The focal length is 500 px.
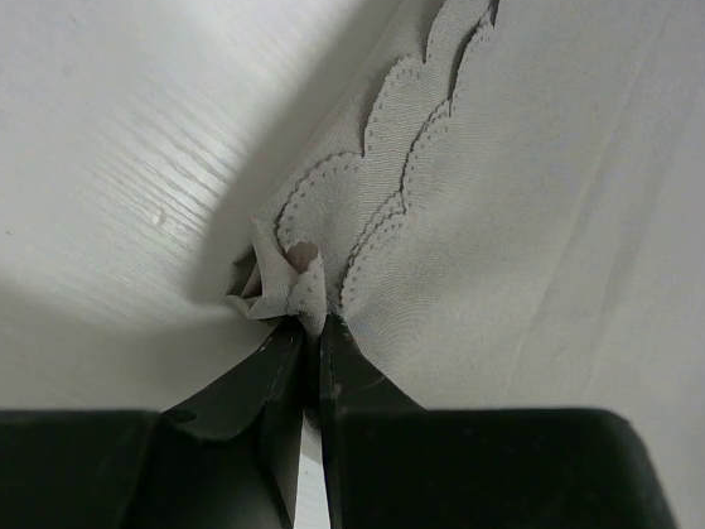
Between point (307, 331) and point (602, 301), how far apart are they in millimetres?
175

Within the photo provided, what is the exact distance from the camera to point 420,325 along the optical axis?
170 mm

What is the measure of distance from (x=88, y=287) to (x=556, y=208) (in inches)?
7.02

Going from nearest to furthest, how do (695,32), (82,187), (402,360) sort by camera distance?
(82,187), (402,360), (695,32)

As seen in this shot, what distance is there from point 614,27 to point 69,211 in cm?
22.4

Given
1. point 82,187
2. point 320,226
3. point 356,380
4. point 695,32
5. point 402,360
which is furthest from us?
point 695,32

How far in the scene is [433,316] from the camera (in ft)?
0.57

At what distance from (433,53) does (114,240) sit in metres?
0.11

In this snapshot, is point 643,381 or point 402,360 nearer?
point 402,360

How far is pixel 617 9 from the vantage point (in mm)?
213

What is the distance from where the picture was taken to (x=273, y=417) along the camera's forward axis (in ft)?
0.24

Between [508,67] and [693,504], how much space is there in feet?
1.09

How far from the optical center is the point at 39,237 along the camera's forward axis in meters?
0.11

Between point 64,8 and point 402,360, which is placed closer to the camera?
point 64,8

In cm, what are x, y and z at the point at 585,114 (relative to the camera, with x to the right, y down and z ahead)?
(9.9, -6.4, 21.1)

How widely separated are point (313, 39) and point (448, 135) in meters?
0.05

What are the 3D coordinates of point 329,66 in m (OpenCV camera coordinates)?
(-0.007, -0.060, 0.151)

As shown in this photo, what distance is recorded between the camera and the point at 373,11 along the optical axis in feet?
0.52

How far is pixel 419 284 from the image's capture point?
167mm

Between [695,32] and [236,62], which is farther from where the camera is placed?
[695,32]

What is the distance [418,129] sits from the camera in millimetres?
155

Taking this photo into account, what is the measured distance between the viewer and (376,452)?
0.03 m

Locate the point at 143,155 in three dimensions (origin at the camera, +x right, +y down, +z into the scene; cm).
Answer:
(-5.3, -2.7, 12.3)
